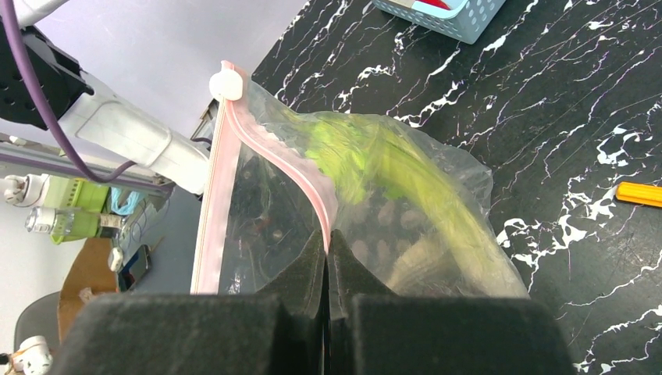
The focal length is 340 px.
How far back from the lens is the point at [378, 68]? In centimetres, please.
53.1 cm
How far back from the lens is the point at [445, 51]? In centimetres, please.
46.9 cm
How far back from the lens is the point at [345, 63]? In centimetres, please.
57.5 cm
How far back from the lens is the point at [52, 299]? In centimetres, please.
120.7 cm
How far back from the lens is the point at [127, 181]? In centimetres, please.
76.2 cm
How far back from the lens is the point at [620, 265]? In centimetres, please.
31.6 cm
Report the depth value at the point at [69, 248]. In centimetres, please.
124.4 cm
